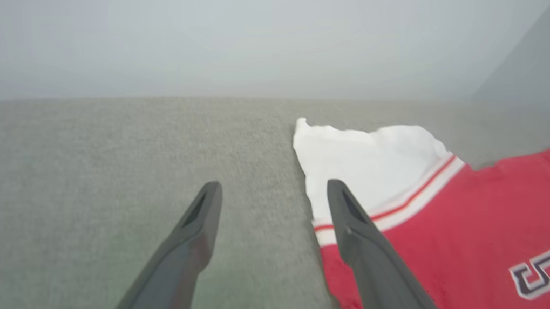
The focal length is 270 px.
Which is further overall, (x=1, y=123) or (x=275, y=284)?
(x=1, y=123)

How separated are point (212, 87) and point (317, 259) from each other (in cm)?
31.8

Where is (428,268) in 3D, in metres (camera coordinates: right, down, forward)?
(0.116, 0.086, 0.199)

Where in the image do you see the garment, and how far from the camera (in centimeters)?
(474, 238), 22.4 centimeters

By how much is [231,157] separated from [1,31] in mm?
334

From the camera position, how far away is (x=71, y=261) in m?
0.169

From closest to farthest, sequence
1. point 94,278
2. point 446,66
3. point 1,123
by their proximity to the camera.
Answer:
1. point 94,278
2. point 1,123
3. point 446,66

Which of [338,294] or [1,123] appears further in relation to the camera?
[1,123]

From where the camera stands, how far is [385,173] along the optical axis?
0.263 meters

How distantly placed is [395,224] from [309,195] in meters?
0.077

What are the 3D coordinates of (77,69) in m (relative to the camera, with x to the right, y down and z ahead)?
(-0.271, -0.117, 0.356)

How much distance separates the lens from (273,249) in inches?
7.48

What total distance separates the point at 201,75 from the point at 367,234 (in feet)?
1.241

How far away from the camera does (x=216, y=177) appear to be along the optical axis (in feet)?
0.752

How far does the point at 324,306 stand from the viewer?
16.9 cm

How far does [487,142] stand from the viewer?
13.35 inches

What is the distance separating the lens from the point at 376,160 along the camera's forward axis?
0.275 m

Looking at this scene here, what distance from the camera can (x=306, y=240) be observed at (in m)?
0.198
